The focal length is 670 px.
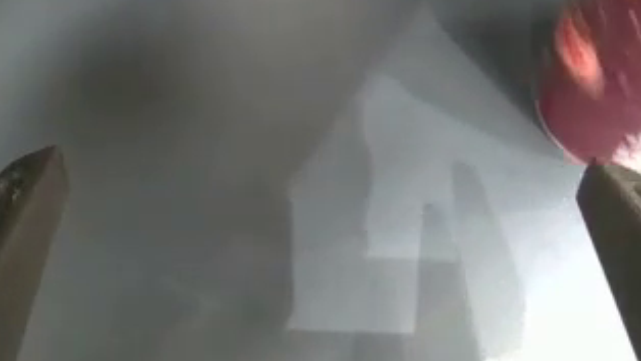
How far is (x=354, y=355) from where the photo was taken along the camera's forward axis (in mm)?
212

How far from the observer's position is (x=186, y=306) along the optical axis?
0.736ft

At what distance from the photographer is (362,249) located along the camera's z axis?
8.75 inches

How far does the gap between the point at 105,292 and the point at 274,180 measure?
72 millimetres

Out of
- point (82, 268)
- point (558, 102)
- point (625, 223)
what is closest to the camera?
point (625, 223)

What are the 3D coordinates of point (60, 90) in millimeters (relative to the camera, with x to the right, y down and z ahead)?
(-101, -35, 255)

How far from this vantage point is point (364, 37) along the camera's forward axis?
245 millimetres

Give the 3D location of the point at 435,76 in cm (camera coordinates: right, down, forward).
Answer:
(4.0, -3.6, 23.7)

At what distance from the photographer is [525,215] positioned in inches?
8.61

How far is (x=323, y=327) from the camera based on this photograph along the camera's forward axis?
0.216m

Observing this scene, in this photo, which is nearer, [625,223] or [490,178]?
[625,223]

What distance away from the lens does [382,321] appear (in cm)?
21.4

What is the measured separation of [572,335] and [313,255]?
0.274 ft

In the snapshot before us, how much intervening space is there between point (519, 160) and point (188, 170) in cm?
11.3

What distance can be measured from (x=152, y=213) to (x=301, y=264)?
2.27 inches

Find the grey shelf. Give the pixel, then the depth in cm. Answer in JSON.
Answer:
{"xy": [229, 247], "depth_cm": 22.9}

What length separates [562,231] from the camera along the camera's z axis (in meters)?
0.216
